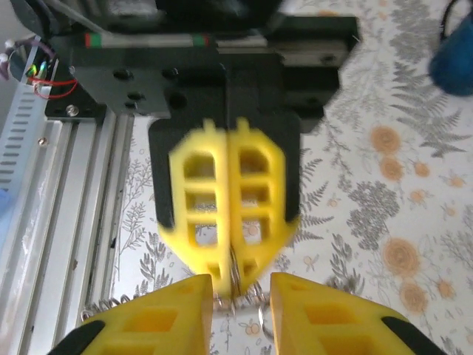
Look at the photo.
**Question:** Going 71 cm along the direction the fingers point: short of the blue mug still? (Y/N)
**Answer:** N

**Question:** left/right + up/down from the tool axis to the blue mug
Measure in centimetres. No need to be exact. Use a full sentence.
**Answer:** The alignment correction needed for the blue mug in the gripper frame is 28 cm right and 4 cm up.

